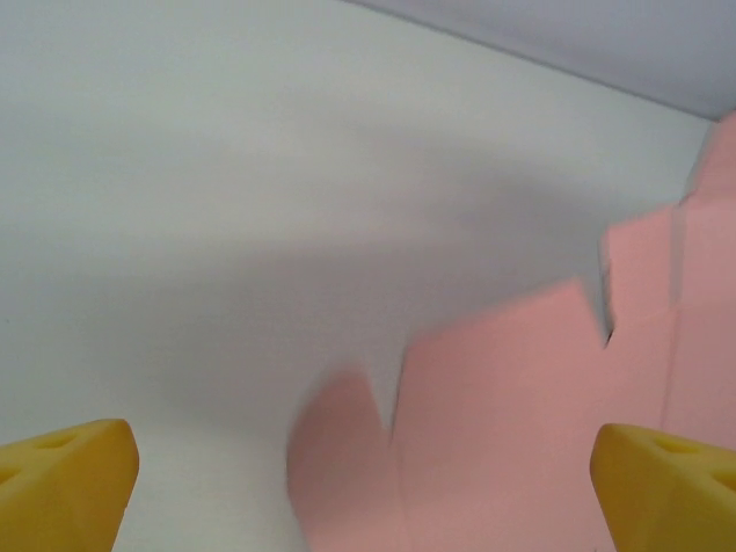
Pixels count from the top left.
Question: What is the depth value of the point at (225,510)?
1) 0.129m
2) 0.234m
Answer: 2) 0.234m

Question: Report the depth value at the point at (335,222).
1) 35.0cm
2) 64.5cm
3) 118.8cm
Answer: 1) 35.0cm

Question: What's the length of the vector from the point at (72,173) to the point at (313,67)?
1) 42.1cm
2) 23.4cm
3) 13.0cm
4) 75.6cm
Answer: 2) 23.4cm

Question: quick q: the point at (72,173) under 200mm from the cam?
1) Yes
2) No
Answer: 2) No

